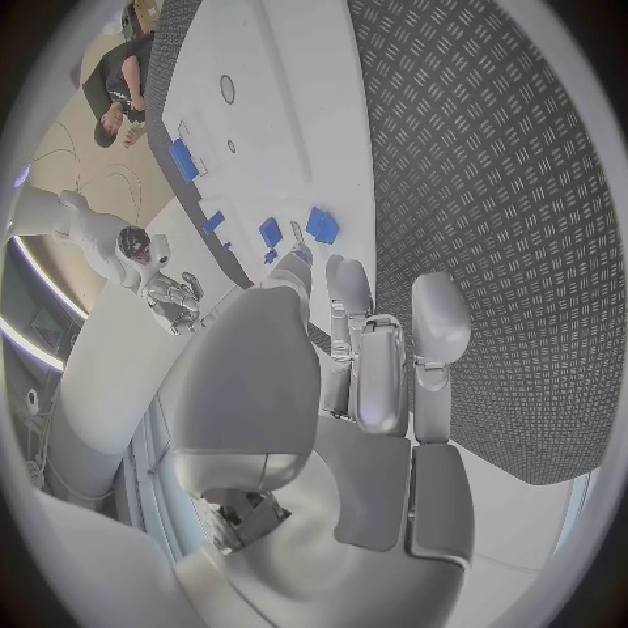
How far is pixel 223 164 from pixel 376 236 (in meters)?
0.20

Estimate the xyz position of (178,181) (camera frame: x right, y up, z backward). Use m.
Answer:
(-0.389, 0.303, -0.351)

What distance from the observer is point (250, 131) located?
113 mm

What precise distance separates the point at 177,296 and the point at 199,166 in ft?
0.68

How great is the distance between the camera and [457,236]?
86mm

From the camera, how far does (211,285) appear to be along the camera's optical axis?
147.3 centimetres

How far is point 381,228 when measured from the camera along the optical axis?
12.4cm

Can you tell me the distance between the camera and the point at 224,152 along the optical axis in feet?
0.51

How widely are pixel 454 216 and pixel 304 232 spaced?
0.13 m

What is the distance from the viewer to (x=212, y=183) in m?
0.23

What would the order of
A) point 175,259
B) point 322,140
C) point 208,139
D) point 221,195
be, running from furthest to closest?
point 175,259, point 221,195, point 208,139, point 322,140

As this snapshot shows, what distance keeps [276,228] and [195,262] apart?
4.987 feet

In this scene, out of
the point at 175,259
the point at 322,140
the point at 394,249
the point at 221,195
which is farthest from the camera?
the point at 175,259

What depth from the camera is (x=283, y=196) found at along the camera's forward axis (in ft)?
0.50

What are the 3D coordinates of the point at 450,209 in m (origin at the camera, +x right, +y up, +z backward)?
(0.078, 0.050, -0.079)

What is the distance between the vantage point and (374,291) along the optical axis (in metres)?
0.17

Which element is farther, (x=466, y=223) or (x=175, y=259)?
(x=175, y=259)

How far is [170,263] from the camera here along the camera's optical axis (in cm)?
110.9

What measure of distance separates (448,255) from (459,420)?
9.22 inches

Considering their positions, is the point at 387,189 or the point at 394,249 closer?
the point at 387,189

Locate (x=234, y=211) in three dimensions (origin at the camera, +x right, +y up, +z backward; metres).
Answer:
(-0.127, 0.129, -0.236)

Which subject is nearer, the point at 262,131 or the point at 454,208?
the point at 454,208

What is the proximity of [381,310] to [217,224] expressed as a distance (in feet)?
0.90
